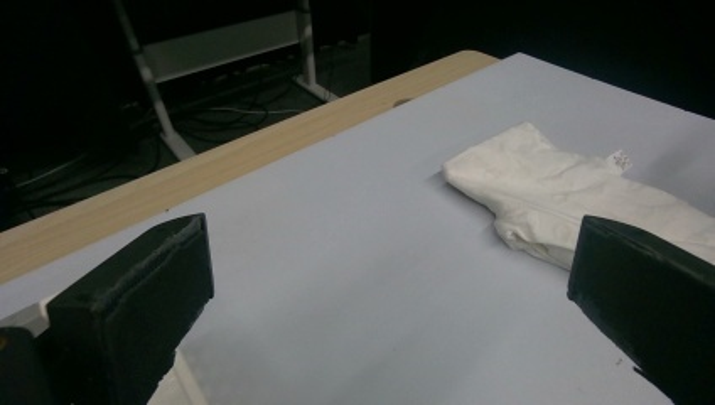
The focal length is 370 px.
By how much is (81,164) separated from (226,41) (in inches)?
30.82

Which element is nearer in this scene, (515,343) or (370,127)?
(515,343)

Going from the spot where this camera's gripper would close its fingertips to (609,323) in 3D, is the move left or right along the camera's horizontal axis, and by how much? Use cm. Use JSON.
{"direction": "right", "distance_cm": 4.3}

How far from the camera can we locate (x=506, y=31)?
80.7 centimetres

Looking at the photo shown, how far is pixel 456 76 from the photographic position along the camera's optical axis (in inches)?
23.70

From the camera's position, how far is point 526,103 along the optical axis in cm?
49.5

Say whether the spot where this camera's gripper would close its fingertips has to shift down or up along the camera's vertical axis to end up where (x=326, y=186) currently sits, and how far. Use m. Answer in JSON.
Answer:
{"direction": "up", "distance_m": 0.024}

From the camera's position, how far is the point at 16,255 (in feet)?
1.10

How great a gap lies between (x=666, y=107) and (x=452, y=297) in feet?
1.48

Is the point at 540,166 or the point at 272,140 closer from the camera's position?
the point at 540,166

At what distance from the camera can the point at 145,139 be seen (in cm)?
158.6

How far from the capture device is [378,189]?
1.220 feet

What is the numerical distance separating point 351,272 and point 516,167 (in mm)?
202

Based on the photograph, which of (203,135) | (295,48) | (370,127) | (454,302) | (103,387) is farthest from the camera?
(295,48)

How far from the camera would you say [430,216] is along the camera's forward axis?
0.34m

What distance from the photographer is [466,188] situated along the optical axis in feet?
1.15

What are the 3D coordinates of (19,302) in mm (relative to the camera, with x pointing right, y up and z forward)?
(-257, -76, 277)

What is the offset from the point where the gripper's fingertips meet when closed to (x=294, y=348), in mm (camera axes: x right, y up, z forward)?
(-54, -94, 140)

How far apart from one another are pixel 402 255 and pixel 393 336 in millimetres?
73

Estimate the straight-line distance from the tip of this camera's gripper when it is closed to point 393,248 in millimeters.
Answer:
207

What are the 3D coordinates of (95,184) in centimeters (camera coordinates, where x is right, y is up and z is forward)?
(-100.0, 6.9, 138.4)

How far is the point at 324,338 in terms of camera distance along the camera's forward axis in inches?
10.20

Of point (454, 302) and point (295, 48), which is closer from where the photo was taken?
point (454, 302)

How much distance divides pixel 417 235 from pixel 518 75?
37.5 cm

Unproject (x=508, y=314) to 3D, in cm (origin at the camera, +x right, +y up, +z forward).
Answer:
(11.2, -8.3, 27.2)

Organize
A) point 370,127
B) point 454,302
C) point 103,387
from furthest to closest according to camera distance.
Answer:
point 370,127 → point 454,302 → point 103,387

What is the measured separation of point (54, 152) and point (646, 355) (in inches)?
74.91
